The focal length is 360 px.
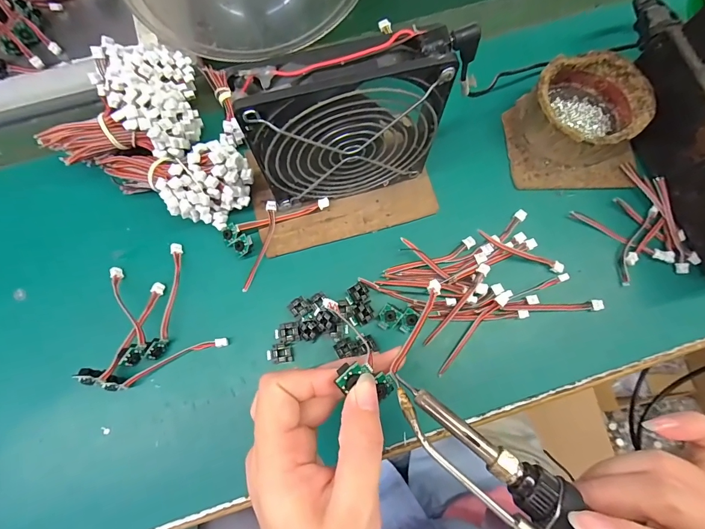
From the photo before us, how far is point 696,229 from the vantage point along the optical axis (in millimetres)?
273

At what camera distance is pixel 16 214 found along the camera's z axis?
11.32 inches

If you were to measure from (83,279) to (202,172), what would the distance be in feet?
0.427

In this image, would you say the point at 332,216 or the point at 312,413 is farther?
the point at 332,216

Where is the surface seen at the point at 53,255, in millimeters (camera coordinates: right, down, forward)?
(-235, -7, 282)

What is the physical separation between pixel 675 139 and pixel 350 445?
0.318m

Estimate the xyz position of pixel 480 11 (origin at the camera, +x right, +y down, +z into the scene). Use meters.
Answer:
(0.124, -0.244, 0.346)

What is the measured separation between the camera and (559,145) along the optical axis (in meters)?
0.282

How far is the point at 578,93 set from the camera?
0.317 meters

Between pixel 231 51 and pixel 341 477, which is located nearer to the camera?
pixel 341 477

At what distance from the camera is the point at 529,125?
0.996 feet

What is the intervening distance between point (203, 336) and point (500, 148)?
28.8 centimetres

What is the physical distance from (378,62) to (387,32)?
0.618 feet

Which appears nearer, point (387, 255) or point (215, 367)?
point (215, 367)

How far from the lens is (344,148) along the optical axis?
0.231m

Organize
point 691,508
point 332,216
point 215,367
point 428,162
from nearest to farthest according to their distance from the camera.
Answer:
1. point 691,508
2. point 215,367
3. point 332,216
4. point 428,162

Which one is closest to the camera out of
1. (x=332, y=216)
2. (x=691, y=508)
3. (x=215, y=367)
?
(x=691, y=508)

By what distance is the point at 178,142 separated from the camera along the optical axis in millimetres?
276

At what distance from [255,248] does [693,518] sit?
0.281 metres

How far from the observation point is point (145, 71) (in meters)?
0.276

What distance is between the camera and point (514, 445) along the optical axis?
41.8 cm

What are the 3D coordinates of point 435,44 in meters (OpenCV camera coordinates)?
(0.042, -0.111, 0.180)

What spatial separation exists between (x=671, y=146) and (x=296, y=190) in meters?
0.286
